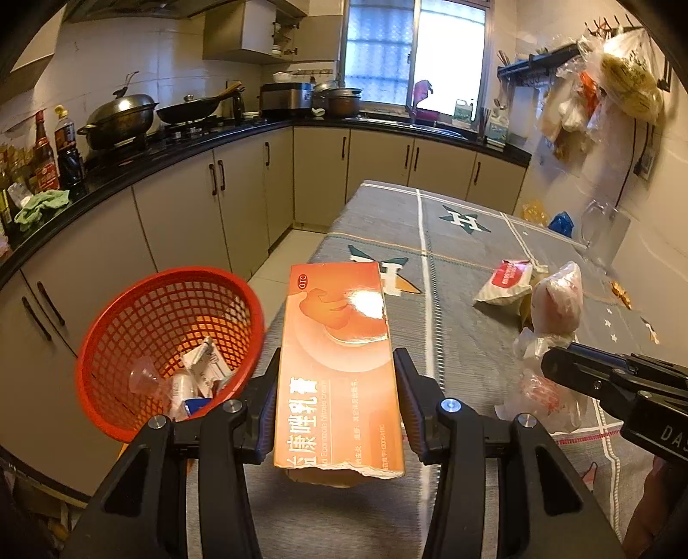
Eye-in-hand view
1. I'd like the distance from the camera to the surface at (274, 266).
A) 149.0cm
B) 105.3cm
A)
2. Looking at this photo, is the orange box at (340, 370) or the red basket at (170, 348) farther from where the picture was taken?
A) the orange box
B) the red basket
B)
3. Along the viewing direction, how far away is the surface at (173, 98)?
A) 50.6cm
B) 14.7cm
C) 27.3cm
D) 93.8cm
D)
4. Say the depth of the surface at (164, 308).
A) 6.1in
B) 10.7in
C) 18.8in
B)
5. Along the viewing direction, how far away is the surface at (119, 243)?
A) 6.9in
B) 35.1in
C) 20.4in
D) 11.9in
C)
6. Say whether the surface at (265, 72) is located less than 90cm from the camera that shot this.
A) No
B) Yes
A)
